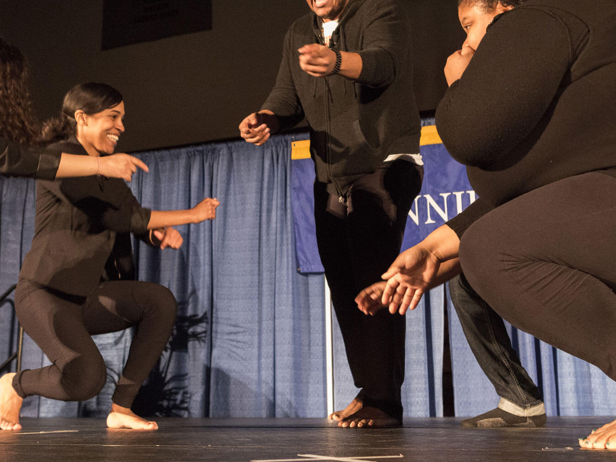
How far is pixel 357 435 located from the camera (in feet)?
5.29

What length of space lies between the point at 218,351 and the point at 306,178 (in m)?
1.34

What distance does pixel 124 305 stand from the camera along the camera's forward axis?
261 cm

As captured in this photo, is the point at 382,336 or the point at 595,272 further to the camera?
the point at 382,336

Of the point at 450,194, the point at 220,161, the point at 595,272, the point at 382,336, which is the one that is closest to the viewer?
the point at 595,272

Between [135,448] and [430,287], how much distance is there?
2.16 feet

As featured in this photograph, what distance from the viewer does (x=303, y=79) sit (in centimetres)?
243

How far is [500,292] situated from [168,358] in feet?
13.5

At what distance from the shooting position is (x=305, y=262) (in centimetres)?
482

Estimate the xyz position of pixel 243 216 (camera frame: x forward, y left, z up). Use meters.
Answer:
(5.16, 0.46, 0.11)

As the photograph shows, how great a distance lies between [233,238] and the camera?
16.8 feet

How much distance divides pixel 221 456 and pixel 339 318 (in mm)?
1212

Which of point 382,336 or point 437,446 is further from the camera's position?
point 382,336

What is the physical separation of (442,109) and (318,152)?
104cm

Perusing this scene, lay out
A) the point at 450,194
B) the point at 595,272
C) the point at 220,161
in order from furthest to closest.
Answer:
the point at 220,161
the point at 450,194
the point at 595,272

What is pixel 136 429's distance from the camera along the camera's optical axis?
7.60 ft

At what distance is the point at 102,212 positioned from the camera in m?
2.62

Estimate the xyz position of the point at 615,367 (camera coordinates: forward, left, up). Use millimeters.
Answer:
(1122, -458, -203)

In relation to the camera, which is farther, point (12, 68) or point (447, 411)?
point (447, 411)

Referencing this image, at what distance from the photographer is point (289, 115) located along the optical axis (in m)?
2.46

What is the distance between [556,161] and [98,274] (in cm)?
179

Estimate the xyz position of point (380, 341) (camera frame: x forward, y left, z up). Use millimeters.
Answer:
(2080, -205, -313)

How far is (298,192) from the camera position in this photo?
16.1 ft
